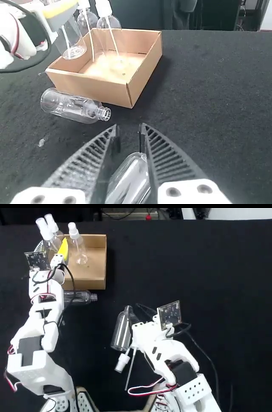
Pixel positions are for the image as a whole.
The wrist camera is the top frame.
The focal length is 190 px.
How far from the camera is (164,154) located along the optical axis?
101 mm

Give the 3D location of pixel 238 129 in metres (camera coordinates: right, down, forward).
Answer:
(0.119, 0.033, 0.232)

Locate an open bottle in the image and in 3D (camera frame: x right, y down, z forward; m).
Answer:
(73,106), at (-0.092, 0.005, 0.268)

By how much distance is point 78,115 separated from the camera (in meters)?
0.27

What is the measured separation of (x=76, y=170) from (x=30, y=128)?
23.8 centimetres

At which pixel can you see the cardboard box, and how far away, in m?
(128, 91), 0.258 m

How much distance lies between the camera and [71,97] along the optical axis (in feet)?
0.90

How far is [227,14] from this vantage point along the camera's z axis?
1072 mm

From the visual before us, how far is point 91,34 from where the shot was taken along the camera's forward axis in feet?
1.16

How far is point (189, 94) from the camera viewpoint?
28.2 cm

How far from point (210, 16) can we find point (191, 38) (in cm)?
84.3

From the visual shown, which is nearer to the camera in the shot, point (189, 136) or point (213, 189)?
point (213, 189)

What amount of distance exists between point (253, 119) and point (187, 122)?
0.261 feet

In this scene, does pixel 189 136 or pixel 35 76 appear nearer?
pixel 189 136

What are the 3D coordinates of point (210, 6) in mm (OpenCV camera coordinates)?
(385, -517, 1041)

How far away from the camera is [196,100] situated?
272 millimetres

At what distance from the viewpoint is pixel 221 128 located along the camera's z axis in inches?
9.30

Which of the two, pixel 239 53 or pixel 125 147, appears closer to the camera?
pixel 125 147

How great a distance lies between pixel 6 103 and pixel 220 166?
35.0 cm
